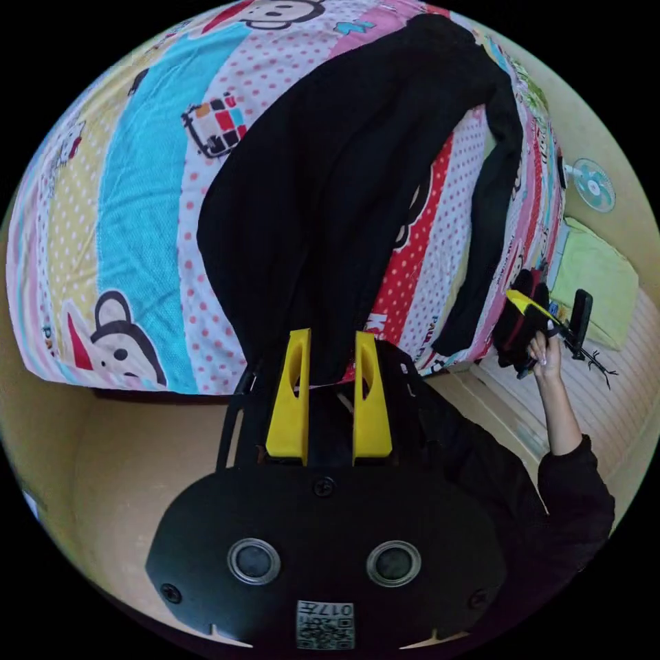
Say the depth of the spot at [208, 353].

Roughly 195 millimeters from the viewpoint.

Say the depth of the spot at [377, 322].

Roughly 277 millimeters from the viewpoint.

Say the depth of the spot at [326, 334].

Roughly 246 millimeters from the viewpoint.

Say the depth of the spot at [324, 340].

Roughly 247 millimeters from the viewpoint.

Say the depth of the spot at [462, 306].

Roughly 349 millimeters from the viewpoint.

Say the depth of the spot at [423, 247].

Roughly 249 millimeters from the viewpoint.

